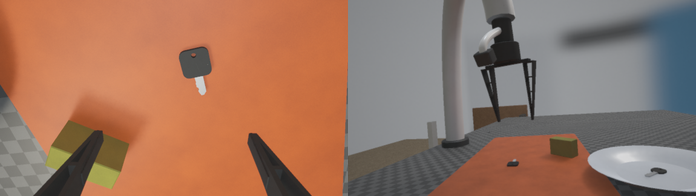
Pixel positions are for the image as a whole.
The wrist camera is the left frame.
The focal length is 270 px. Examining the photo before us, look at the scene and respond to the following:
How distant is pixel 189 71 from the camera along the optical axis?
224 millimetres

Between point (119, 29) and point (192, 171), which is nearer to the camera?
point (119, 29)

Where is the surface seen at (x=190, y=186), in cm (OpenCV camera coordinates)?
(1.9, 9.8, 29.7)

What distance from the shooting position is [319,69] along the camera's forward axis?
0.221 meters

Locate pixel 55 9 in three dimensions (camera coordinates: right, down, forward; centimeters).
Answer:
(-9.2, -6.8, 20.7)

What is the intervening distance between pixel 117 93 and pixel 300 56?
0.158 meters

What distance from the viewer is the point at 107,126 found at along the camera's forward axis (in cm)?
26.1

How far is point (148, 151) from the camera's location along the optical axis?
275 millimetres

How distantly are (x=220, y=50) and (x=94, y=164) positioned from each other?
0.145m

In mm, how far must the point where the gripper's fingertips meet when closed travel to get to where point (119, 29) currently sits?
112

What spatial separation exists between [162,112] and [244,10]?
11.2cm

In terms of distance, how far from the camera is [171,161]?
28.0 centimetres

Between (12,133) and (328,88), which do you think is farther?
(12,133)

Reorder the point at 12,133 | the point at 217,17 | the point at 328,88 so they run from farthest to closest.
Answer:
the point at 12,133, the point at 328,88, the point at 217,17

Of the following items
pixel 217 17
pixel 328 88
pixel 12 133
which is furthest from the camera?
pixel 12 133

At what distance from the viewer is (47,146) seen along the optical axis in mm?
278

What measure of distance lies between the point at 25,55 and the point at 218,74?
16.5cm

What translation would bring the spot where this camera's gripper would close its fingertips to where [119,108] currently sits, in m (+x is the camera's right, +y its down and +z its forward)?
(-0.052, -0.011, 0.108)

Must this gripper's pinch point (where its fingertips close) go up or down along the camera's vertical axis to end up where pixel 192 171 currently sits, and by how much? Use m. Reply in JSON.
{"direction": "down", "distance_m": 0.057}

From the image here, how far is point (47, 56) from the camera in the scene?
0.746 ft

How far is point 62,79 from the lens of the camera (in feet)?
0.781

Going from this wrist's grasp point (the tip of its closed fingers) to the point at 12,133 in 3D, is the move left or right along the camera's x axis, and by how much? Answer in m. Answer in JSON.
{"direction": "left", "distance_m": 0.164}

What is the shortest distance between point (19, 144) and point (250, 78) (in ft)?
0.789

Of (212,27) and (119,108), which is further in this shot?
(119,108)

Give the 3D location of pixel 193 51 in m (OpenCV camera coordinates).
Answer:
(0.016, -0.038, 0.215)

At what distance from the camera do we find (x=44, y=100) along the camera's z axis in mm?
250
